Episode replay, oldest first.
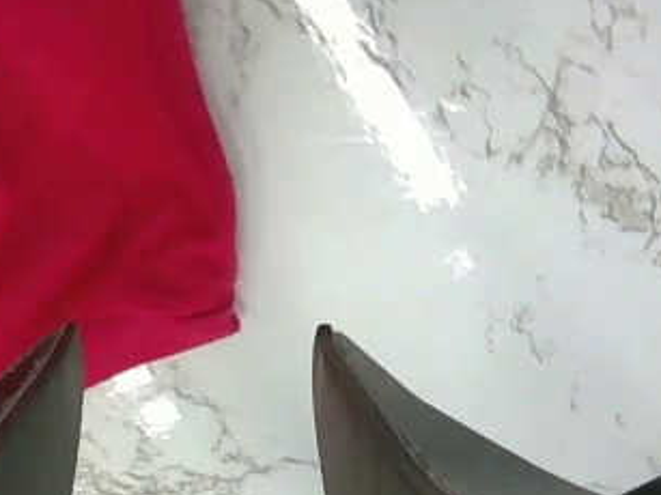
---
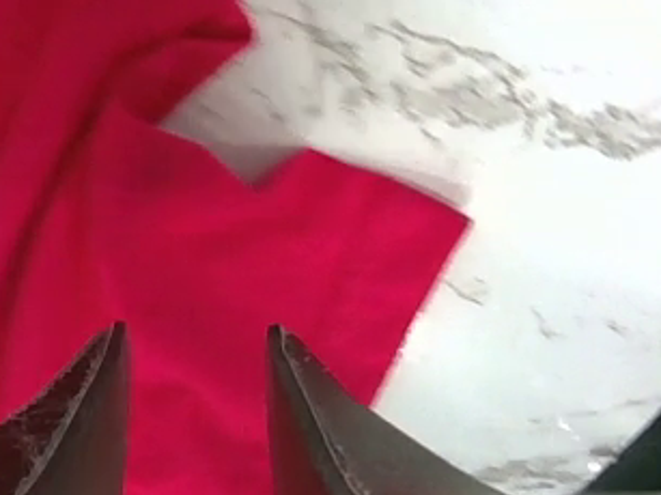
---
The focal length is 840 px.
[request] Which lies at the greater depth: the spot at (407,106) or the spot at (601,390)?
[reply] It's the spot at (601,390).
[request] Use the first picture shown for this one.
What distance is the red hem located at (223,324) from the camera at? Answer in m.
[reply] Looks like 0.225 m.
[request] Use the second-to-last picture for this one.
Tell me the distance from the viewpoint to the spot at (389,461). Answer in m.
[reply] The spot at (389,461) sits about 0.091 m away.
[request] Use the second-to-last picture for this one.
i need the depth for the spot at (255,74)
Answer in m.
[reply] Looks like 0.207 m.
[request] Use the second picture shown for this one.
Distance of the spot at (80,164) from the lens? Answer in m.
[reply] It's roughly 0.178 m from the lens.
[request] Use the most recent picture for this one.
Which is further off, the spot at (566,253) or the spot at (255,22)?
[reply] That would be the spot at (566,253).
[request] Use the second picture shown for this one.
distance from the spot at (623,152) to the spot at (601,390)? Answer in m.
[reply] It's about 0.062 m.
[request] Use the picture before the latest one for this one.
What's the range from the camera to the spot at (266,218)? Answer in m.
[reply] Depth: 0.221 m.
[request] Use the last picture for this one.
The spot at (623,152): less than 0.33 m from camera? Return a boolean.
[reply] true
